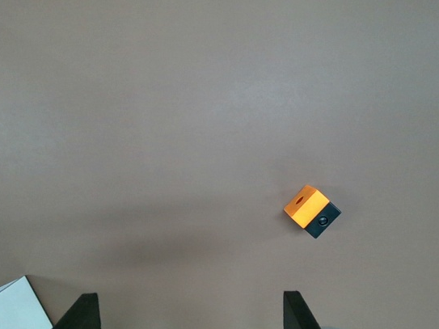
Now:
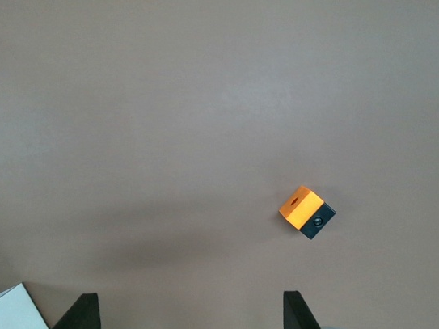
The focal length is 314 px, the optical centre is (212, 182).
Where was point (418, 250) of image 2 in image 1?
[421, 252]
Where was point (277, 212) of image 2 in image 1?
[282, 210]
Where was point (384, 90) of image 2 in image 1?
[391, 91]
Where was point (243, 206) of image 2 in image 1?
[248, 204]
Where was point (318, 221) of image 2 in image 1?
[323, 220]
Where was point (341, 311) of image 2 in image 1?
[343, 311]
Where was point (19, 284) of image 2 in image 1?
[22, 277]
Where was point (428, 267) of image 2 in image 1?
[430, 269]
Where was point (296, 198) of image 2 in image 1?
[301, 197]
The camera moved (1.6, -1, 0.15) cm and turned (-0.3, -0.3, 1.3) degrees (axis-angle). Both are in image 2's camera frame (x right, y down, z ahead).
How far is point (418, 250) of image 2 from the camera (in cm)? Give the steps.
In image 1: (421, 252)
Lens distortion: small
With the camera's turn undone = (421, 252) rotated by (0.3, 0.3, -1.3) degrees = (425, 246)
Parallax in x = 425 - 418 = 7 px, too small to triangulate
Depth by eye ~ 66.5 cm
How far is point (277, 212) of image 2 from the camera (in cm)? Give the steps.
In image 1: (282, 210)
Lens distortion: small
With the camera's turn undone = (282, 210) rotated by (0.3, 0.3, -1.3) degrees = (284, 207)
Parallax in x = 284 - 277 = 7 px, too small to triangulate
Depth by eye ~ 66.0 cm
